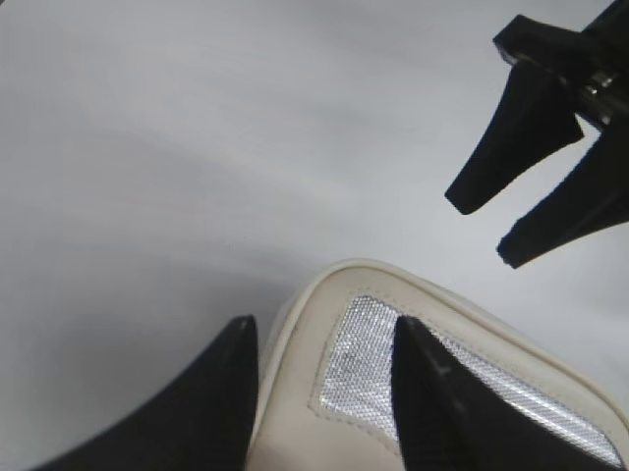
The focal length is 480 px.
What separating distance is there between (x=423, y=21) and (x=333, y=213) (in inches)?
9.96

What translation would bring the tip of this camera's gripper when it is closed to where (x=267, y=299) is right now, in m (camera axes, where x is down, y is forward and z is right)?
(0.018, 0.202, -0.034)

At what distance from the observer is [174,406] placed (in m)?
0.078

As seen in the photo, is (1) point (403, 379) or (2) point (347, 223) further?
(2) point (347, 223)

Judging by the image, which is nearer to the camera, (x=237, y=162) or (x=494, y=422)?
(x=494, y=422)

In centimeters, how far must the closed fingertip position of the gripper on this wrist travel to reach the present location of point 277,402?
5.1

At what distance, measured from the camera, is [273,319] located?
31.6 centimetres

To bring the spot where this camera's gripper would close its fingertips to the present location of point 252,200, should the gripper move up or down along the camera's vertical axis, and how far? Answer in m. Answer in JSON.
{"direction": "up", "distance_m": 0.049}

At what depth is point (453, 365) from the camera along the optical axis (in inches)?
3.66

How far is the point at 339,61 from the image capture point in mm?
441

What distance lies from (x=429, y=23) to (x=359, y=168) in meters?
0.206

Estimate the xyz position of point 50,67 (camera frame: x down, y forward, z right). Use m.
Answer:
(-0.117, 0.374, -0.202)

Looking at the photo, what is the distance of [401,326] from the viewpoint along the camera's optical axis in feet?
0.363

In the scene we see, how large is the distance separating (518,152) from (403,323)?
0.123 m

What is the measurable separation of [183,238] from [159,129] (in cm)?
9.5

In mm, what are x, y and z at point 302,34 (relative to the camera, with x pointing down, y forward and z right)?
(-170, 447, -11)

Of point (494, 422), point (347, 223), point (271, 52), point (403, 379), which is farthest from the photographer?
point (271, 52)

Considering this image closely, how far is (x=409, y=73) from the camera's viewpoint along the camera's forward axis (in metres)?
0.453

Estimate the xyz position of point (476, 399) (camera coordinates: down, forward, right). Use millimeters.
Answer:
(30, 81, 27)

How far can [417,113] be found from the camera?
0.431 meters

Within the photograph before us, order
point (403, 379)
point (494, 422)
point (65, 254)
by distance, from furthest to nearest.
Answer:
point (65, 254), point (403, 379), point (494, 422)

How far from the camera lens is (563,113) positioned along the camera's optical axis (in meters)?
0.199

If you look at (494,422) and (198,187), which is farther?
(198,187)

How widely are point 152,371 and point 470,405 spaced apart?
0.248m

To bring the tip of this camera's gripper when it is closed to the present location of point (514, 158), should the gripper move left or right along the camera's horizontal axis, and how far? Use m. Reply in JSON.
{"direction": "right", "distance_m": 0.081}

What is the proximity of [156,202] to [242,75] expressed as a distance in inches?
5.51

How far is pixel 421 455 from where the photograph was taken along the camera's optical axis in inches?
3.69
